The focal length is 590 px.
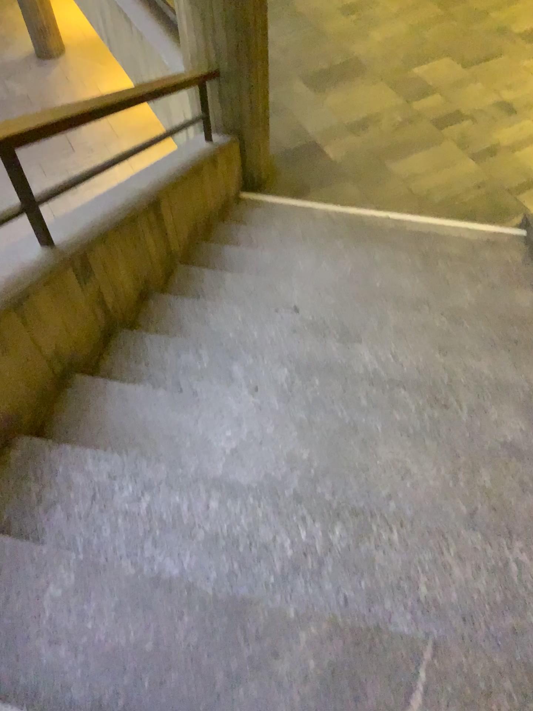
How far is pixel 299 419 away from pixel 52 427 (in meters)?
0.82

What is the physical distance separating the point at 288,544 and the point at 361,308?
1.52m

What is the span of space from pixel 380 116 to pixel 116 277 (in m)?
3.44

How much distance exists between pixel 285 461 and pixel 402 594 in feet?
1.76

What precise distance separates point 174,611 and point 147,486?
408 millimetres

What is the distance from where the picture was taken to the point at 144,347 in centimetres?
238

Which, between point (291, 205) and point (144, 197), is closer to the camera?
point (144, 197)

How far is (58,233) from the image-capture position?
2.18 metres

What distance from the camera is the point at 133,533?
159cm

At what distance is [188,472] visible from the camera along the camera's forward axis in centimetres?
172

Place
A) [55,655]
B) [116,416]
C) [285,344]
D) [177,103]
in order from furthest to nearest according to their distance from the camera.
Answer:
[177,103]
[285,344]
[116,416]
[55,655]

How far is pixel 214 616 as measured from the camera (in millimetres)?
1332

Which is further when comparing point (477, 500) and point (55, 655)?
point (477, 500)

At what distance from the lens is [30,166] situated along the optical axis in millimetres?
2223

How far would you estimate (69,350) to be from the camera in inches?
80.0

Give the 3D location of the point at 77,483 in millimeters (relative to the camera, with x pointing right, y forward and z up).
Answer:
(-533, 1673, -384)

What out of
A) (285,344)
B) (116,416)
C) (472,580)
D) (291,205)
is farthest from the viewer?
(291,205)

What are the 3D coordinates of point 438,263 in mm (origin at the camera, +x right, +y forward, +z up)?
(1009, 3426, 491)

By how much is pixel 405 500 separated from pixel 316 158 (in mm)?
3462

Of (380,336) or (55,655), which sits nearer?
(55,655)

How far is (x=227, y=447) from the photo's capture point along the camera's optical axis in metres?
1.89

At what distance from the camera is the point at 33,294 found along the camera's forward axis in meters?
1.77

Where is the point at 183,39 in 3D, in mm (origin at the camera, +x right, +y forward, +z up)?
(-484, 3469, 1823)
